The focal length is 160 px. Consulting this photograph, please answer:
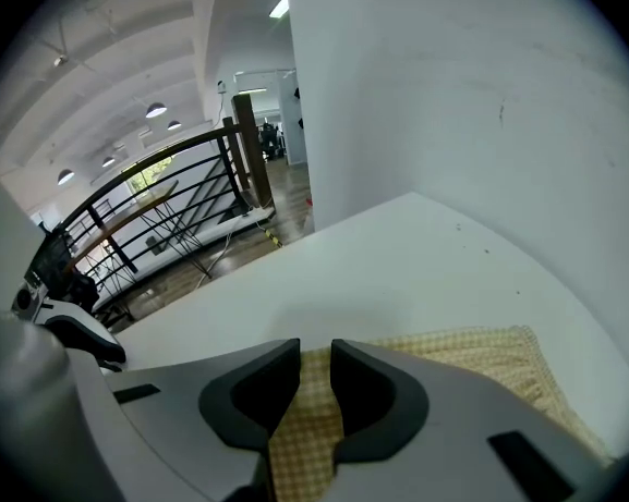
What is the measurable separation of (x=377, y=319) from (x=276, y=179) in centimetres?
350.7

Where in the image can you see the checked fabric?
(485, 351)

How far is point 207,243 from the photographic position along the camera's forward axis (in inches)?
71.72

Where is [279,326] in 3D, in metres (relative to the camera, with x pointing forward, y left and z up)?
(0.171, 0.039, -0.084)

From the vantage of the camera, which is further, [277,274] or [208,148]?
[208,148]

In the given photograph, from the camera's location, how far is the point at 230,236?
1909 mm

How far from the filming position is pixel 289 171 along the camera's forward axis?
3.466m

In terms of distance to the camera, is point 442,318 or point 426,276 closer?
point 442,318

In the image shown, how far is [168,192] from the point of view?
1.015 m

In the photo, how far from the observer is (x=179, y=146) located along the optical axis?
46.08 inches

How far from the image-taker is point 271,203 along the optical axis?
6.688 feet

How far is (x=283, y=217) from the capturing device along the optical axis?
209.8 cm

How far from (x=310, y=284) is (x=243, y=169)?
297.7 centimetres

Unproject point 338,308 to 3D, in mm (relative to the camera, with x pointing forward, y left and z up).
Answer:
(181, -27, -66)

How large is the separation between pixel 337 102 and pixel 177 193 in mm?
2059

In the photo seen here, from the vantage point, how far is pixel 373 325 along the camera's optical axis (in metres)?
0.162

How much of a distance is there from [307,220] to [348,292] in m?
0.890

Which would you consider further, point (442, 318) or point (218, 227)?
point (218, 227)
